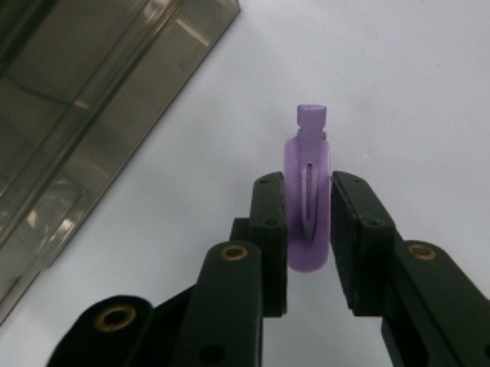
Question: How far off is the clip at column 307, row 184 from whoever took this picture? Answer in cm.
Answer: About 9.8 centimetres

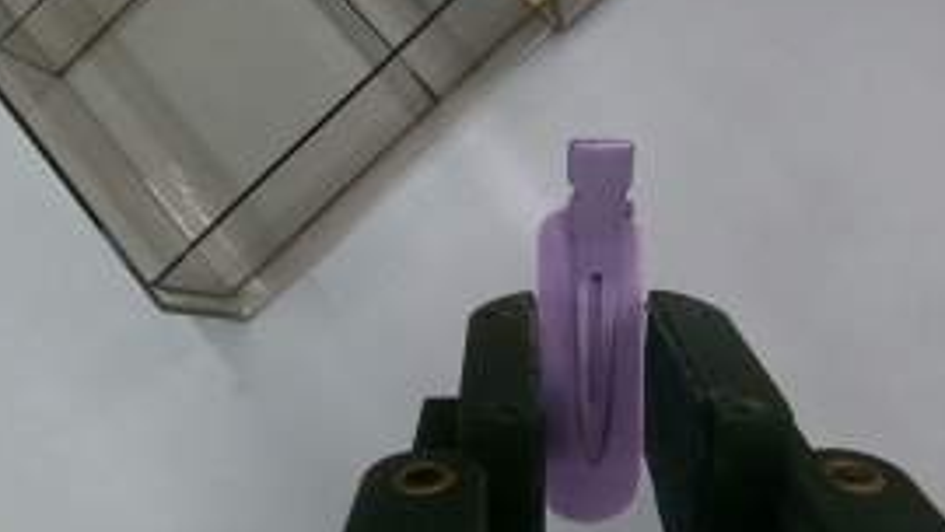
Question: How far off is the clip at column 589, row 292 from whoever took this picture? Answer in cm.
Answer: About 9.8 centimetres

